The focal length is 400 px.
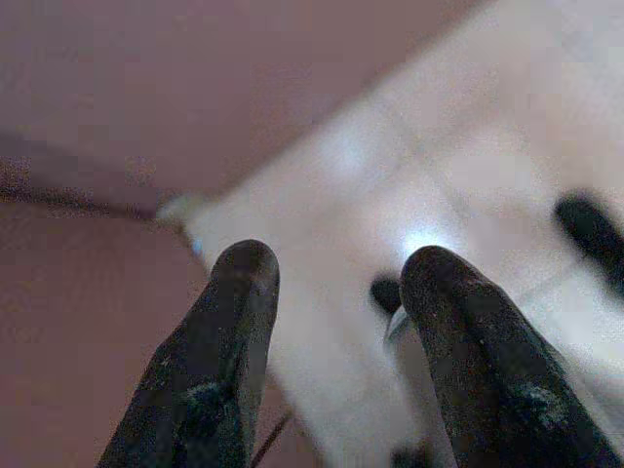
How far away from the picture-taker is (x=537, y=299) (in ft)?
2.03

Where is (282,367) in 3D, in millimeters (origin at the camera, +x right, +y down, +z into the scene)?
(-56, 233, 689)

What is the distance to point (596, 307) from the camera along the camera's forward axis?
59.8cm

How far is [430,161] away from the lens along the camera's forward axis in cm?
67.5

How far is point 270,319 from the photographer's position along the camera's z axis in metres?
0.09

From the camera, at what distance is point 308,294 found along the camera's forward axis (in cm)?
70.3

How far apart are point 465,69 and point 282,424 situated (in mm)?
651

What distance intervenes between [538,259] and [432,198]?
19.4 centimetres

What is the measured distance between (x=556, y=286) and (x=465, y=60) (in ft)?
1.32

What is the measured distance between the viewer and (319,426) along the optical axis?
0.67m

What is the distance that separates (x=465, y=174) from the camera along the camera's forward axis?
0.67 metres

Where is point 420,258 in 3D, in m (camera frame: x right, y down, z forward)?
(0.027, 0.006, 0.099)

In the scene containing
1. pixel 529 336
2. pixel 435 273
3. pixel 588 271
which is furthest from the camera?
pixel 588 271

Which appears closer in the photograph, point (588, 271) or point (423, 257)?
point (423, 257)

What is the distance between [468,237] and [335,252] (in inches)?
8.82

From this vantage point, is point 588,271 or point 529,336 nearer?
point 529,336

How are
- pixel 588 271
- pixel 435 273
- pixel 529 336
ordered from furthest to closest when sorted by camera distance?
pixel 588 271 → pixel 435 273 → pixel 529 336

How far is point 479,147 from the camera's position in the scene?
0.67 m

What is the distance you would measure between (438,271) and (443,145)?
2.078 ft

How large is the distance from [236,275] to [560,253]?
0.67 m

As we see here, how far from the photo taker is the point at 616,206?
2.003 ft

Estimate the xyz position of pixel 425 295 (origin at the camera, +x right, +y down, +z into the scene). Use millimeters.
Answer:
(26, 14, 91)

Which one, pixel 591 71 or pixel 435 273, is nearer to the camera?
pixel 435 273
